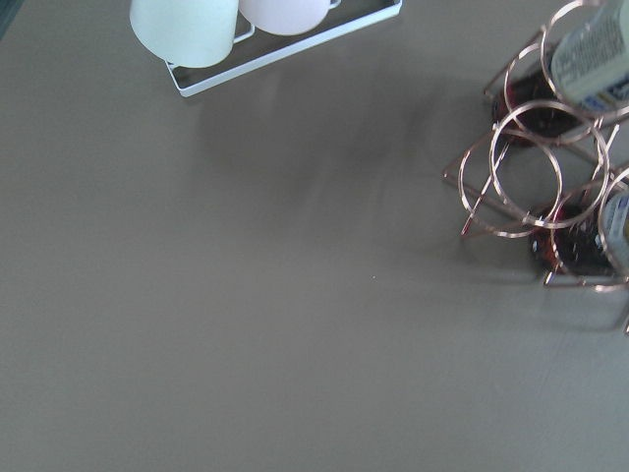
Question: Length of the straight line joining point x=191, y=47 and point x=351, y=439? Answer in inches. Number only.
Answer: 13.5

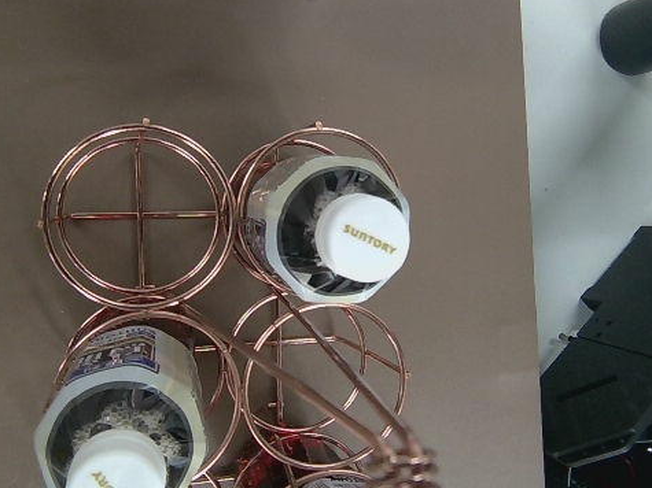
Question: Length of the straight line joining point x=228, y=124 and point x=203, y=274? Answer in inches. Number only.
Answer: 3.9

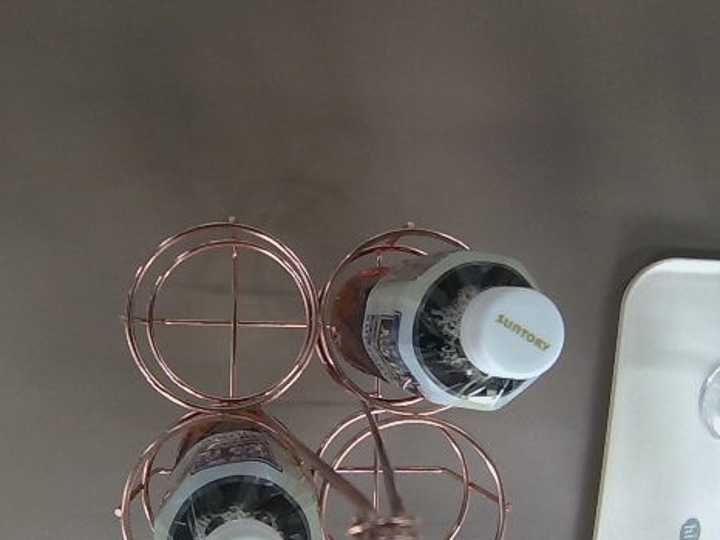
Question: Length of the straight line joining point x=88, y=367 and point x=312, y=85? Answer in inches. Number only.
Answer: 9.1

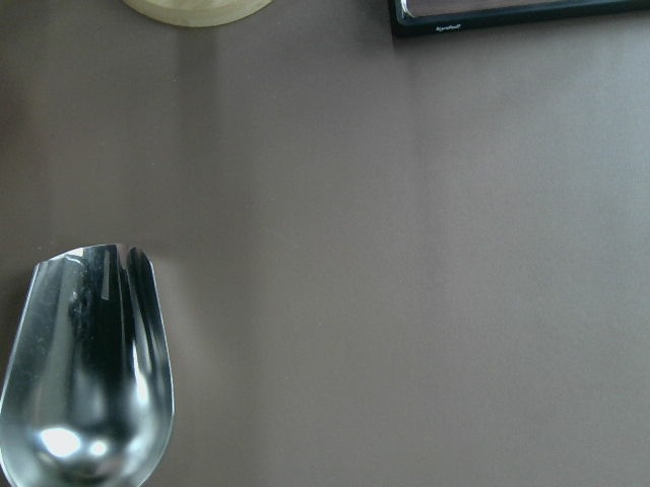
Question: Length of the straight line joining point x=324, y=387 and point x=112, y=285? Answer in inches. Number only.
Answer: 5.8

